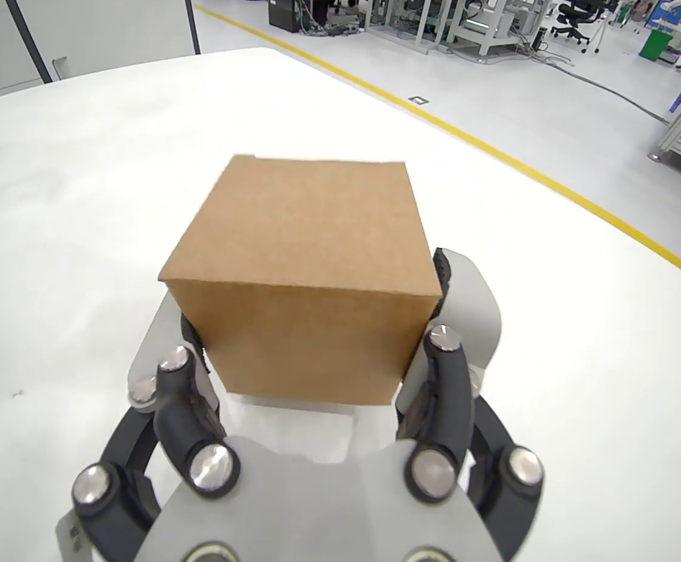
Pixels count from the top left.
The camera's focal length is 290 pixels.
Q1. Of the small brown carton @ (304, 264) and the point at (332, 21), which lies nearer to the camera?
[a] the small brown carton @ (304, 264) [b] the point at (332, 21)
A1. [a] the small brown carton @ (304, 264)

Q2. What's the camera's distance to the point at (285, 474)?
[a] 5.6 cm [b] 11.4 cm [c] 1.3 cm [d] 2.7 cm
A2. [a] 5.6 cm

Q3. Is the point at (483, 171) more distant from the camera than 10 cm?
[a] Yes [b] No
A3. [a] Yes

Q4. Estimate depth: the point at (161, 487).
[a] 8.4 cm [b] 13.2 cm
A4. [b] 13.2 cm

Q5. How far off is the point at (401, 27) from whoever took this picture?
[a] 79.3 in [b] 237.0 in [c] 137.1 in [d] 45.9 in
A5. [c] 137.1 in

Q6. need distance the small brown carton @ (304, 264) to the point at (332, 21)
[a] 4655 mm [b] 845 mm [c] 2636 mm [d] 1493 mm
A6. [a] 4655 mm

